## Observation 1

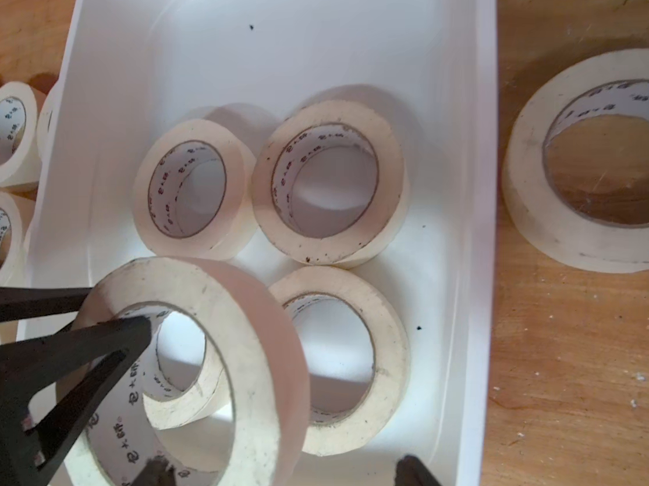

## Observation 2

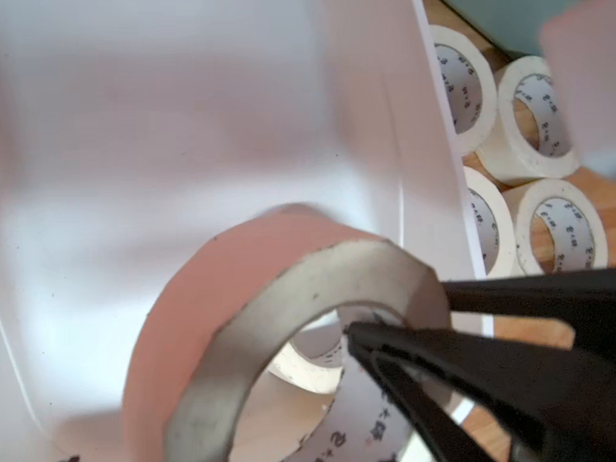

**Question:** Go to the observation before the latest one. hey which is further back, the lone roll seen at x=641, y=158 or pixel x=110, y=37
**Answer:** Pixel x=110, y=37.

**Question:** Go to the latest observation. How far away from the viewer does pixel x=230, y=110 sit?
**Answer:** About 0.335 m.

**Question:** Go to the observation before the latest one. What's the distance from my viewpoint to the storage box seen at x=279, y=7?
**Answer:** About 0.376 m.

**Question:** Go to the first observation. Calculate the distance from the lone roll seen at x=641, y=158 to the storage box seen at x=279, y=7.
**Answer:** About 0.307 m.

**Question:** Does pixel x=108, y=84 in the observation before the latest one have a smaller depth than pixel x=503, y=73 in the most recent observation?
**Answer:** Yes.

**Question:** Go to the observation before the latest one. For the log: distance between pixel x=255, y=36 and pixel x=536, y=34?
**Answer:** About 0.234 m.

